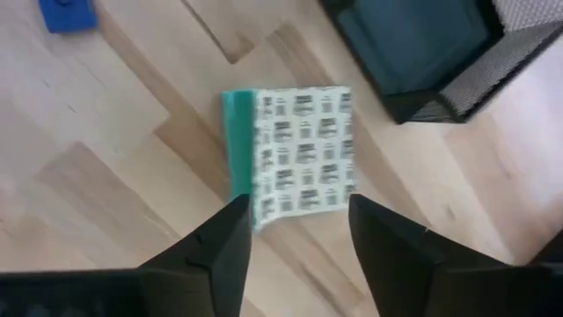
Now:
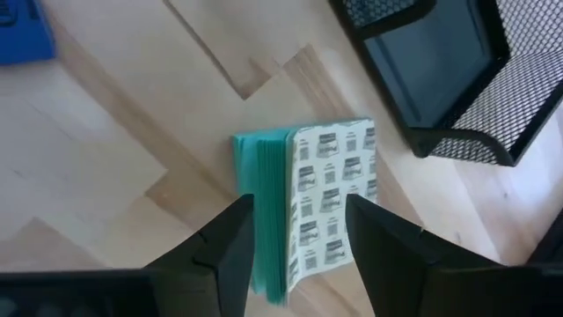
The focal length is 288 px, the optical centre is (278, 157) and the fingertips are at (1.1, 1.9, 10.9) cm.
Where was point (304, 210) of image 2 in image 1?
[280, 159]
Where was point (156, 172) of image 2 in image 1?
[161, 115]
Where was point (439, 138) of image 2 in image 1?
[420, 106]
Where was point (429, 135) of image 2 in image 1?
[411, 104]
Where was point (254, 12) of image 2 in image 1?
out of view
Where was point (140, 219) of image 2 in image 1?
[148, 151]
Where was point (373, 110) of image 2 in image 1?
[353, 80]
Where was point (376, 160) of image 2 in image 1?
[352, 123]
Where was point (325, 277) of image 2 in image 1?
[301, 222]
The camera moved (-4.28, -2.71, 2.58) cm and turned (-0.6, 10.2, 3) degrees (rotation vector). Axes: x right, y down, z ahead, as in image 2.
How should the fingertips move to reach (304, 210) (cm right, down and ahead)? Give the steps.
Same point in image 1: (280, 159)
Lens distortion: small
Without the rotation = (280, 159) rotated by (0.6, -10.2, -3) degrees = (228, 157)
Shift in x = 228 - 304 = -76 px
Pixels from centre = 228 - 278 = -50 px
Depth = (focal length × move right - pixels from centre × move ahead) / shift = (288 × (-4.28) - (-50) × 2.58) / (-76) = (-1232.64 - (-129)) / (-76) = -1103.64 / (-76) = 14.5 cm
Right of the camera = (x - centre x) × depth / focal length = (304 - 278) × 14.5 / 288 = 1.3 cm
Down from the camera = (y - centre y) × depth / focal length = (210 - 157) × 14.5 / 288 = 2.7 cm
Offset = (right, down, depth) - fingertips = (1.3, 2.7, 14.5) - (1.1, 1.9, 10.9) = (0.2, 0.8, 3.6) cm
Would closing now pinch that exact spot? no
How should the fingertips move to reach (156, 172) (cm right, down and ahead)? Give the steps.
Same point in image 1: (161, 115)
Lens distortion: small
Without the rotation = (161, 115) rotated by (0.6, -10.2, -3) degrees = (93, 116)
Shift in x = 93 - 156 = -63 px
Pixels from centre = 93 - 278 = -185 px
Depth = (focal length × move right - pixels from centre × move ahead) / shift = (288 × (-4.28) - (-185) × 2.58) / (-63) = (-1232.64 - (-477.3)) / (-63) = -755.34 / (-63) = 12.0 cm
Right of the camera = (x - centre x) × depth / focal length = (156 - 278) × 12.0 / 288 = -5.1 cm
Down from the camera = (y - centre y) × depth / focal length = (172 - 157) × 12.0 / 288 = 0.6 cm
Offset = (right, down, depth) - fingertips = (-5.1, 0.6, 12.0) - (1.1, 1.9, 10.9) = (-6.2, -1.3, 1.1) cm
Would closing now pinch that exact spot? no
